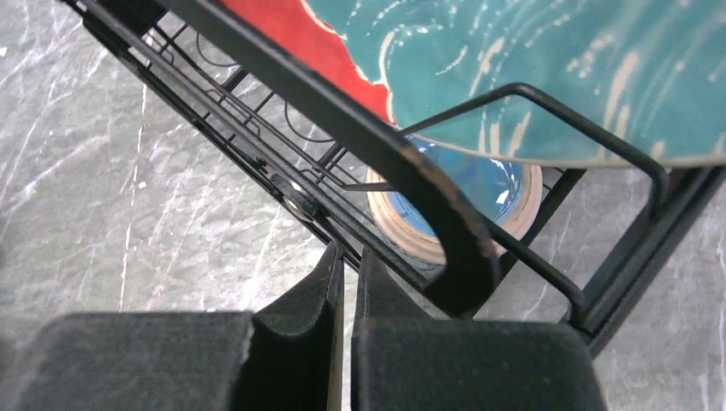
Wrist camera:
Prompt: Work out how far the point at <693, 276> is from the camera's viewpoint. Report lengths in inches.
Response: 11.0 in.

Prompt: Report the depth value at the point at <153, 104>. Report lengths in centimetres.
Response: 37.5 cm.

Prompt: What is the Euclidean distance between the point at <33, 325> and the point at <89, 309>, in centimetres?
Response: 5.3 cm.

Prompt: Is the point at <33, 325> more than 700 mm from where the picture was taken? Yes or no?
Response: No.

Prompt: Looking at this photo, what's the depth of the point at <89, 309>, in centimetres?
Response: 32.5 cm.

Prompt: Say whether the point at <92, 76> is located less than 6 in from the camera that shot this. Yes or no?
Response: No.

